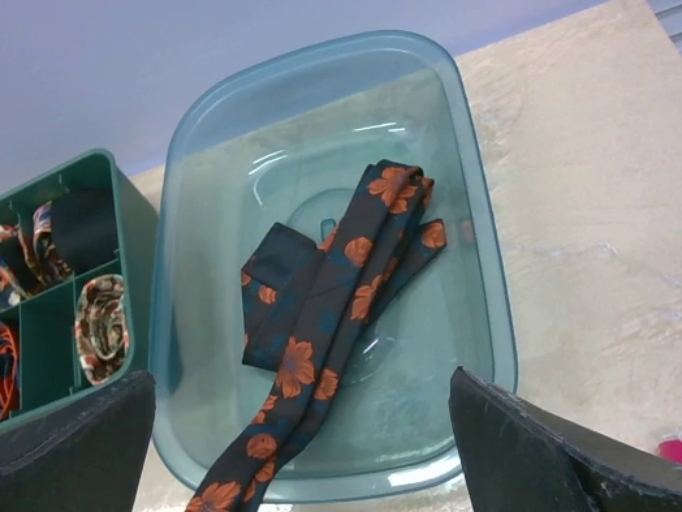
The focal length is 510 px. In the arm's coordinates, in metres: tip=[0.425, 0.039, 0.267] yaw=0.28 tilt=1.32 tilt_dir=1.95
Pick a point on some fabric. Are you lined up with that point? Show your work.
Fabric: pixel (310, 297)
Where the gripper would land if lowered straight down: (399, 465)
Offset right in the image ≈ -0.062 m
Offset up in the image ≈ 0.128 m
Image right, in the arm's axes = (cos(yaw), sin(yaw)) = (cos(0.28), sin(0.28)) = (0.961, 0.276)
Image up, in the arm's axes = (-sin(yaw), cos(yaw)) = (-0.276, 0.961)
Move = offset right × image right + offset up × image up = -0.062 × (0.961, 0.276) + 0.128 × (-0.276, 0.961) = (-0.095, 0.106) m
Goal = tip + move = (0.425, 0.039) + (-0.095, 0.106) = (0.330, 0.145) m
Length of the move = √((-0.095)² + 0.106²) = 0.142 m
Lined up (within 0.02 m)? 0.142 ≥ 0.02, so no
